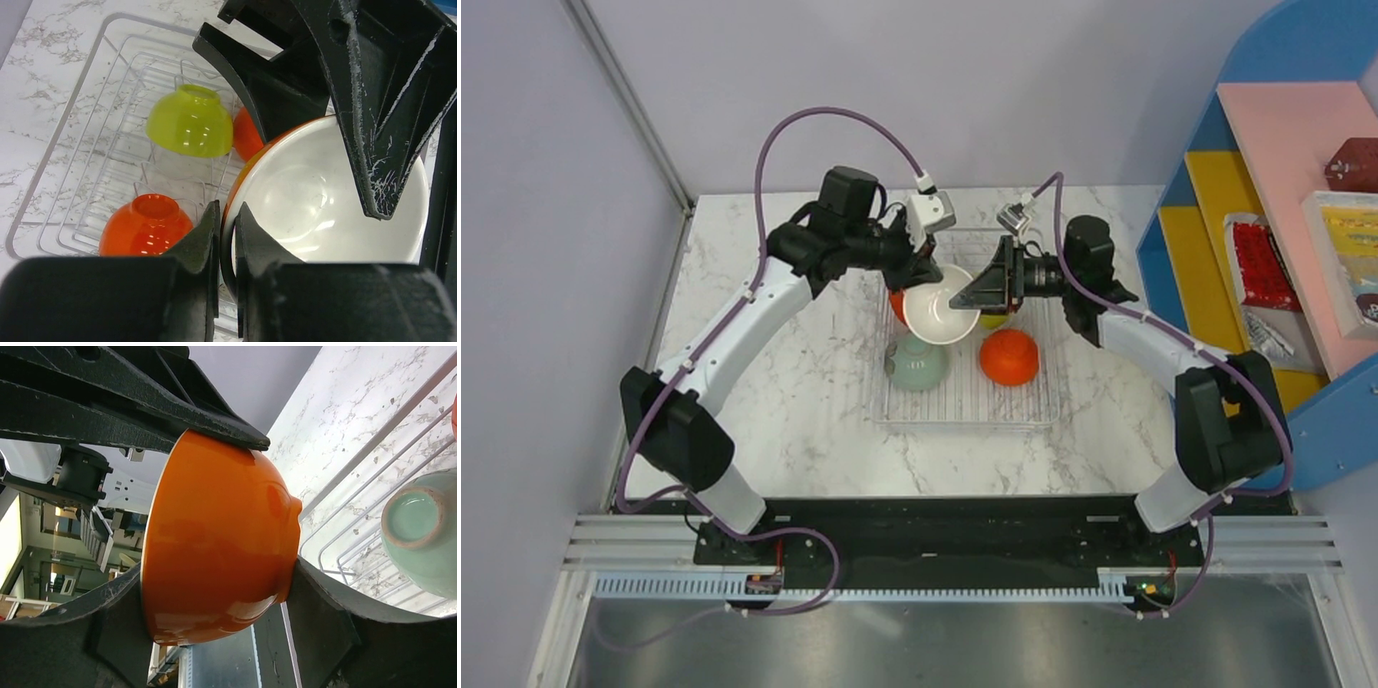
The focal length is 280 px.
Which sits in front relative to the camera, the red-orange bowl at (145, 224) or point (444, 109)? point (444, 109)
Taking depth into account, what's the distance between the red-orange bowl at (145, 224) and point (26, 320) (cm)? 27.0
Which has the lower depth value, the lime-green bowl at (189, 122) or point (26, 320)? point (26, 320)
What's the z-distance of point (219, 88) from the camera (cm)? 44.0
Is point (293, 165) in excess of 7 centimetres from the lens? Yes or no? Yes
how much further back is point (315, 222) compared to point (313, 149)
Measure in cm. 2.4
